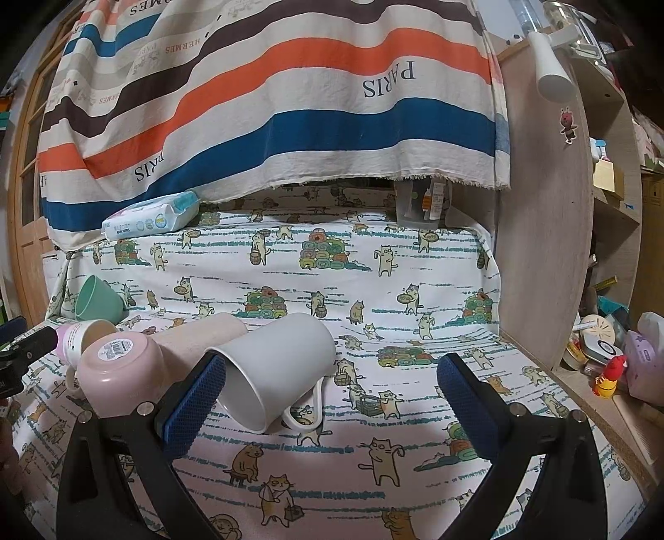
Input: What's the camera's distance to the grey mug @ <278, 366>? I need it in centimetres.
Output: 19.2 cm
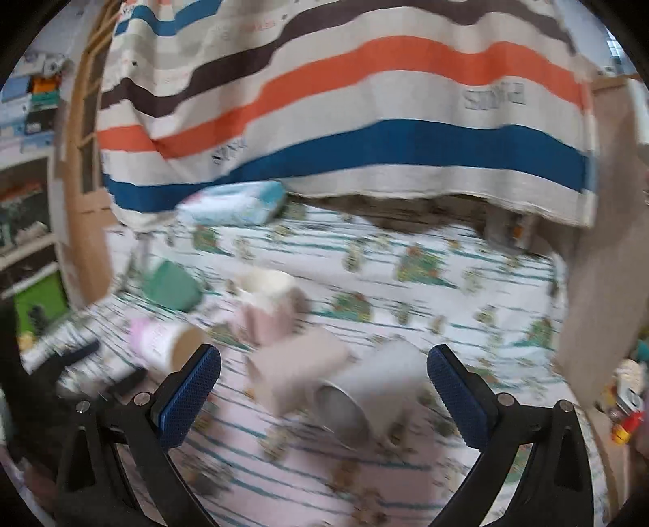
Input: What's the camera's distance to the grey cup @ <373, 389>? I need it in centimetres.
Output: 19.6 cm
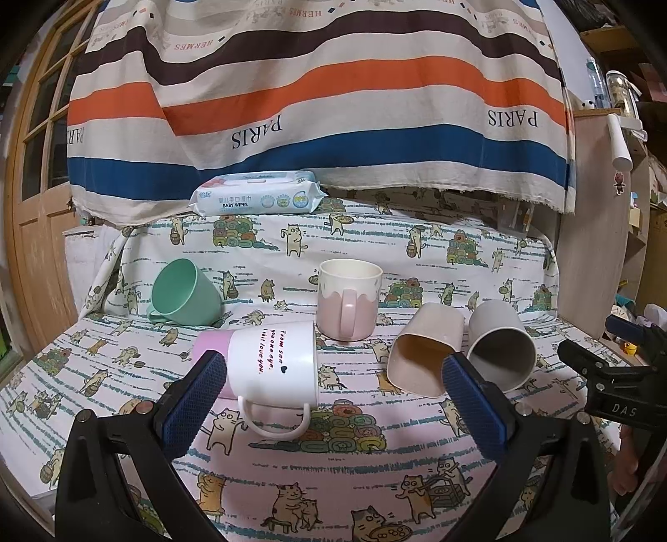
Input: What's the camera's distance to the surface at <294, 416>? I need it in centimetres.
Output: 20.5 cm
